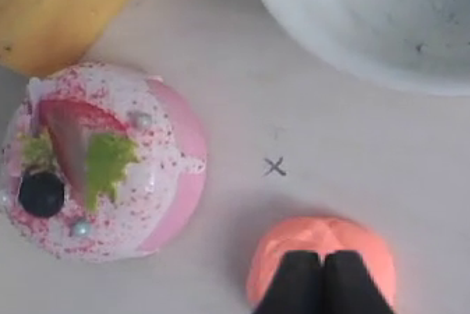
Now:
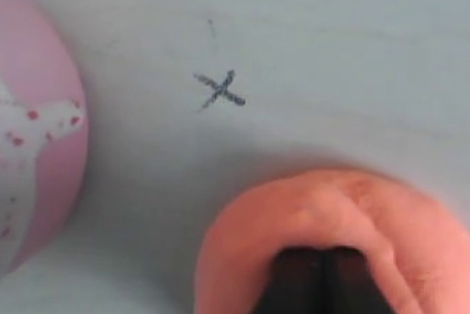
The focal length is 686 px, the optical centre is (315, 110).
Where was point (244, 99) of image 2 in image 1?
[285, 172]
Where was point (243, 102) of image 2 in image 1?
[285, 174]
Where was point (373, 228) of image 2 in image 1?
[335, 240]
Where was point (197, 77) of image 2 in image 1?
[264, 159]
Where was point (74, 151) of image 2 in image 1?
[196, 185]
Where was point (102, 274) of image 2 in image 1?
[194, 265]
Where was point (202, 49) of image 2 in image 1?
[268, 144]
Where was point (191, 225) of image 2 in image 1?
[246, 240]
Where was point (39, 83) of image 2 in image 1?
[189, 144]
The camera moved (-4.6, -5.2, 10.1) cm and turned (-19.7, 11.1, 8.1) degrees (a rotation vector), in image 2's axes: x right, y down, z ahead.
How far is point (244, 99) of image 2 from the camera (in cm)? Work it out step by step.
Same point in image 1: (285, 172)
Lens distortion: small
With the camera's turn undone = (285, 172) rotated by (19.7, -11.1, -8.1) degrees = (138, -56)
Shift in y = -56 - 99 = -155 px
Pixels from centre = -56 - 110 = -166 px
Depth = (focal length * move down - pixels from centre * move ahead) / shift = (686 * (-5.2) - (-166) * 10.1) / (-155) = (-3567.2 - (-1676.6)) / (-155) = -1890.6 / (-155) = 12.2 cm
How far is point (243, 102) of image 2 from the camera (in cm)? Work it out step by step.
Same point in image 1: (285, 174)
Lens distortion: small
With the camera's turn undone = (285, 174) rotated by (19.7, -11.1, -8.1) degrees = (138, -53)
Shift in y = -53 - 102 = -155 px
Pixels from centre = -53 - 110 = -163 px
Depth = (focal length * move down - pixels from centre * move ahead) / shift = (686 * (-5.2) - (-163) * 10.1) / (-155) = (-3567.2 - (-1646.3)) / (-155) = -1920.9 / (-155) = 12.4 cm
